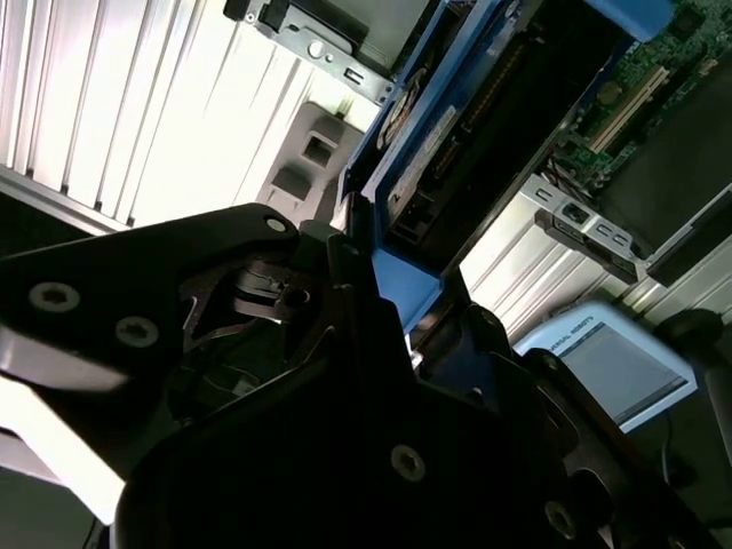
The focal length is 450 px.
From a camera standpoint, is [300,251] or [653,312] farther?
[653,312]

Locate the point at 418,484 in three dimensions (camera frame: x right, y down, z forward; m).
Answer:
(0.008, 0.031, 0.066)

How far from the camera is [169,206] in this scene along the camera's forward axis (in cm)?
52.4

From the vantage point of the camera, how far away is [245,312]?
0.345 feet

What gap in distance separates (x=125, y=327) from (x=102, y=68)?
0.49 metres

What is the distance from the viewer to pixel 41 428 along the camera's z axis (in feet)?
0.21

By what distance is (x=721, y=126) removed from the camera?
34.7 cm

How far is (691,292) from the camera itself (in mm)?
540

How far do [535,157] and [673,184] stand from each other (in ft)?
1.02

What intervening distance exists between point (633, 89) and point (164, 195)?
0.49m

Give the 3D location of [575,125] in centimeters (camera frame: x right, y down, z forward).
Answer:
(19.7, -13.7, 41.9)

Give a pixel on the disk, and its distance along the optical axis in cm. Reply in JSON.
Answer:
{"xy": [456, 148], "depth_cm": 12.7}

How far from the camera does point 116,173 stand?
0.51m

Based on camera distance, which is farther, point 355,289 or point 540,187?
point 540,187

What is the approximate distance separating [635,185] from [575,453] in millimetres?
380

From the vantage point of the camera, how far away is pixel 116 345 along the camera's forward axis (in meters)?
0.07

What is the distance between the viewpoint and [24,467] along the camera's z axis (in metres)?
0.08

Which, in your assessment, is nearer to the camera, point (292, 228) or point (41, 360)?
point (41, 360)
